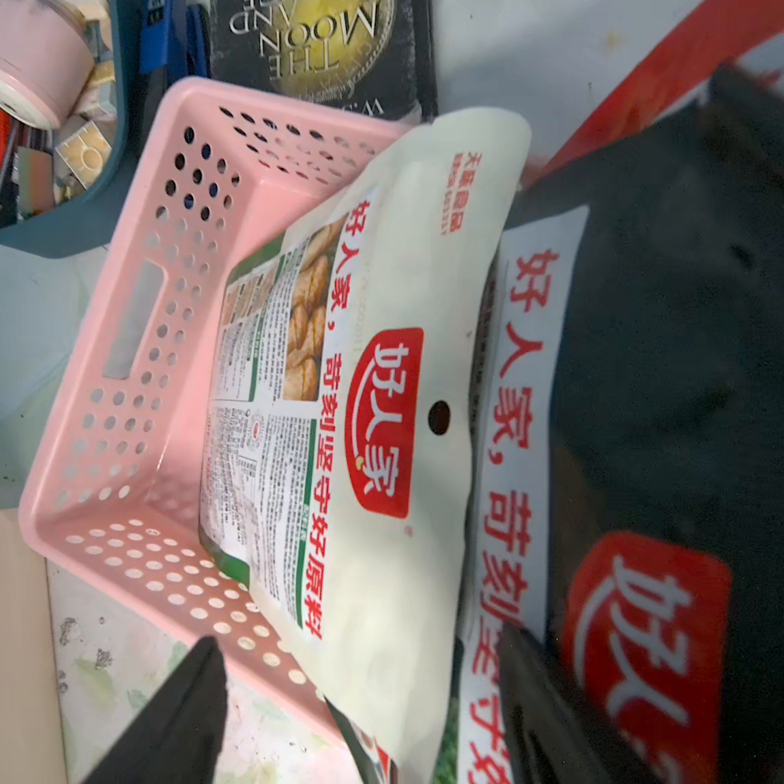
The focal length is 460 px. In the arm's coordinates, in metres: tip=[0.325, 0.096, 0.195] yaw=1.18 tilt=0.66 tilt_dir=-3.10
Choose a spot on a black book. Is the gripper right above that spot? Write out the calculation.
Black book: pixel (320, 35)
Where the gripper would land: (389, 606)
Error right in the picture: about -0.076 m
Error up in the picture: about 0.291 m
Picture right, in the arm's axes = (cos(yaw), sin(yaw)) = (cos(1.18), sin(1.18)) = (0.381, 0.925)
Picture up, in the arm's axes = (-sin(yaw), cos(yaw)) = (-0.925, 0.381)
Move = error right * picture right + error up * picture up = -0.076 * (0.381, 0.925) + 0.291 * (-0.925, 0.381) = (-0.298, 0.041) m
Target = tip + move = (0.325, 0.096) + (-0.298, 0.041) = (0.027, 0.137) m
Distance to move = sqrt((-0.298)^2 + 0.041^2) = 0.301 m
Lined up (within 0.02 m)? 0.301 >= 0.02, so no
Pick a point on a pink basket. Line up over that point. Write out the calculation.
Pink basket: pixel (247, 154)
Where the gripper would land: (389, 606)
Error right in the picture: about -0.120 m
Error up in the picture: about 0.213 m
Picture right, in the arm's axes = (cos(yaw), sin(yaw)) = (cos(1.18), sin(1.18)) = (0.381, 0.925)
Picture up, in the arm's axes = (-sin(yaw), cos(yaw)) = (-0.925, 0.381)
Move = error right * picture right + error up * picture up = -0.120 * (0.381, 0.925) + 0.213 * (-0.925, 0.381) = (-0.243, -0.030) m
Target = tip + move = (0.325, 0.096) + (-0.243, -0.030) = (0.082, 0.066) m
Distance to move = sqrt((-0.243)^2 + (-0.030)^2) = 0.245 m
Lined up before moving (within 0.02 m)? 0.245 >= 0.02, so no
